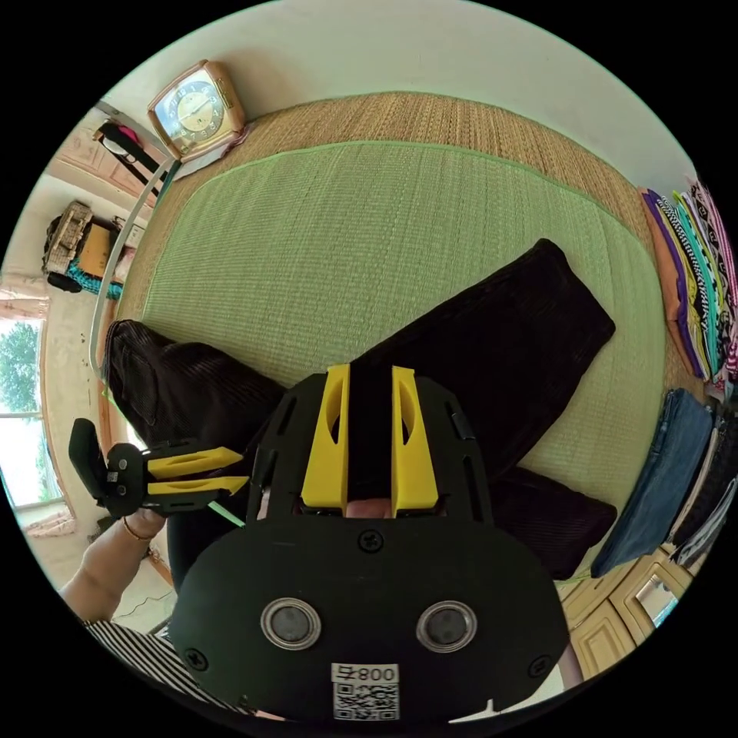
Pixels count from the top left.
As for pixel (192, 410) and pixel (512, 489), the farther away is pixel (192, 410).
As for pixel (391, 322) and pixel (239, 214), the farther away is pixel (239, 214).
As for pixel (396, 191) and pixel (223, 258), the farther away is pixel (223, 258).
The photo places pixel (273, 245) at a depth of 28.4 cm.
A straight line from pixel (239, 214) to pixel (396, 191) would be 29.8 cm long.
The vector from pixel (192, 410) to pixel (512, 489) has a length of 47.9 cm.
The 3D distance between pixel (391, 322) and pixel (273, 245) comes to 23.1 cm.
